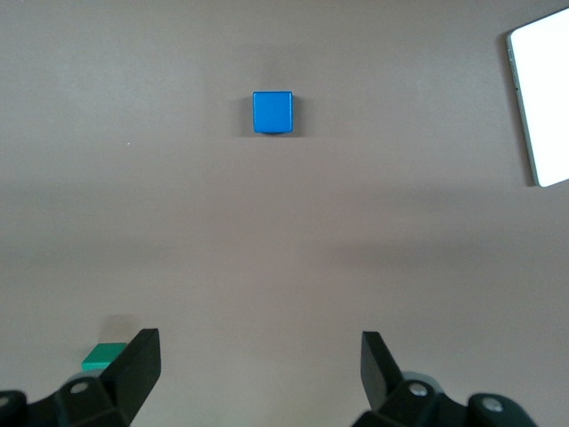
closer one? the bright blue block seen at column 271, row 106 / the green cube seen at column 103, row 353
The bright blue block.

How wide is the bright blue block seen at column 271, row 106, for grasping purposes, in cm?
4.9 cm.

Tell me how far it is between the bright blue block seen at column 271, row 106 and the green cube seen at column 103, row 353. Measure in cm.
46.8 cm.

